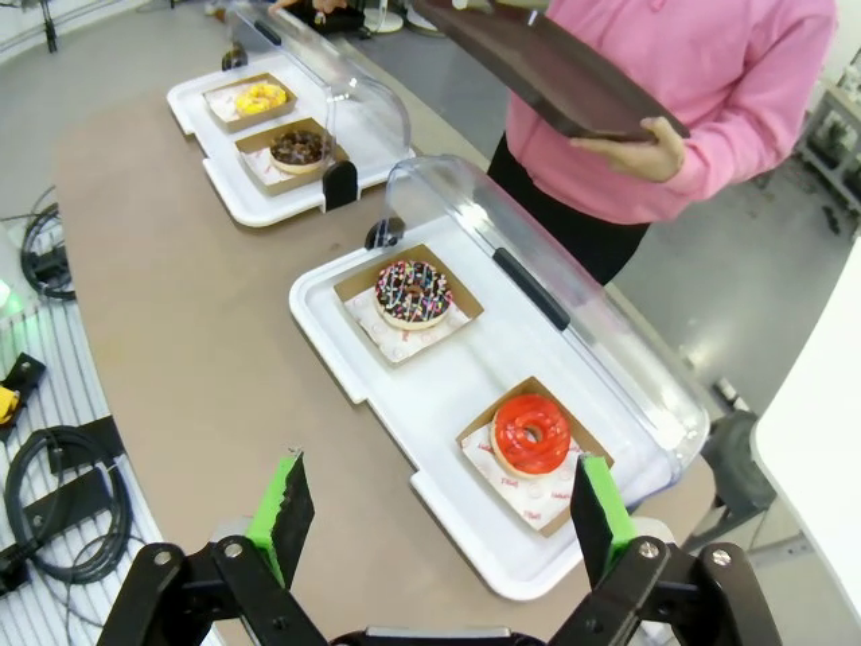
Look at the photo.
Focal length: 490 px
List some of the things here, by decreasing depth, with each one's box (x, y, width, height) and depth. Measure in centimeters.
1. clear plastic lid: [222, 1, 190, 183], 80.1 cm
2. yellow frosted donut: [235, 82, 52, 34], 76.6 cm
3. white display tray: [167, 54, 237, 173], 75.9 cm
4. brown cardboard tray: [203, 73, 94, 60], 74.7 cm
5. brown cardboard tray: [235, 117, 113, 79], 71.9 cm
6. chocolate sprinkle donut: [270, 131, 54, 35], 71.2 cm
7. coiled black cable: [20, 202, 55, 99], 69.0 cm
8. brown cardboard tray: [334, 245, 150, 77], 60.6 cm
9. chocolate sprinkle donut: [375, 261, 77, 63], 58.7 cm
10. white display tray: [289, 217, 382, 383], 55.0 cm
11. brown cardboard tray: [456, 377, 157, 160], 53.6 cm
12. red frosted donut: [490, 394, 82, 84], 52.4 cm
13. coiled black cable: [4, 427, 128, 158], 49.9 cm
14. clear plastic lid: [367, 156, 342, 324], 49.5 cm

